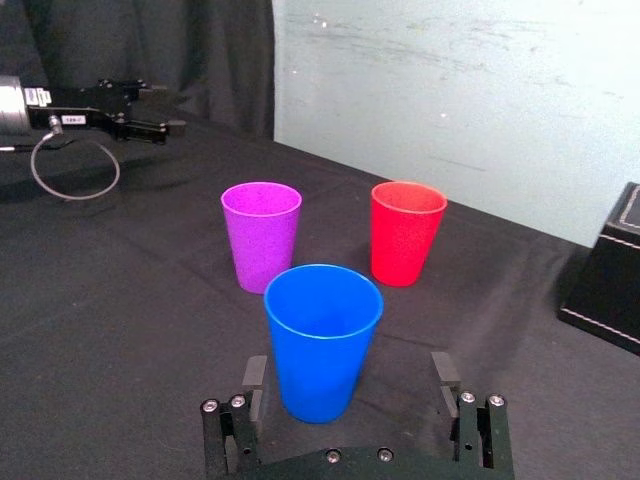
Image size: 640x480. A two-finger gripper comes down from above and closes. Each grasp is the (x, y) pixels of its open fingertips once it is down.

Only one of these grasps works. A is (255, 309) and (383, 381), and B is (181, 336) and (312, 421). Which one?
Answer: A

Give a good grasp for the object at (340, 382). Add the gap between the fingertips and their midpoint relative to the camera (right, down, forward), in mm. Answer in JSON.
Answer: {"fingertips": [[245, 330], [393, 344]], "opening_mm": 86, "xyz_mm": [-3, 53, 229]}

